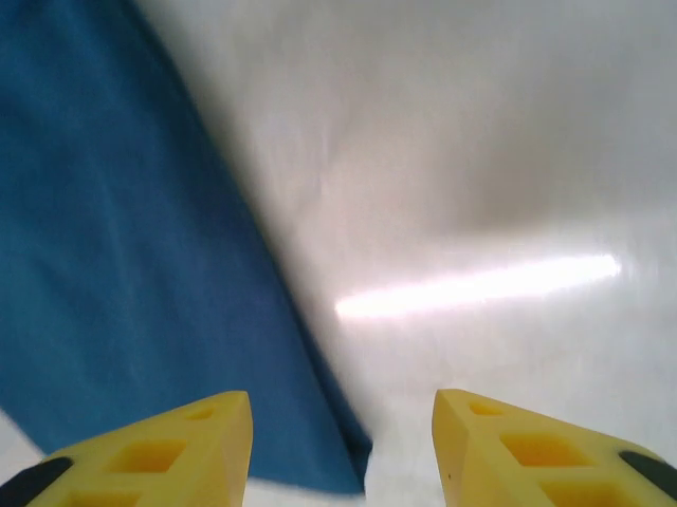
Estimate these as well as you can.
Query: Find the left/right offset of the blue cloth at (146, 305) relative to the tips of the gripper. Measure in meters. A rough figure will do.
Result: Roughly 0.07 m to the left.
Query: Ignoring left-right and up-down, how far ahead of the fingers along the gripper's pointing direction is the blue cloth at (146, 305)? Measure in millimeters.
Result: Something like 66 mm.
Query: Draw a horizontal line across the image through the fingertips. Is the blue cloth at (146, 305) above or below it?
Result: The blue cloth at (146, 305) appears above the fingertips in the image.
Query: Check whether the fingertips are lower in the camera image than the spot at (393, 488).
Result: No.
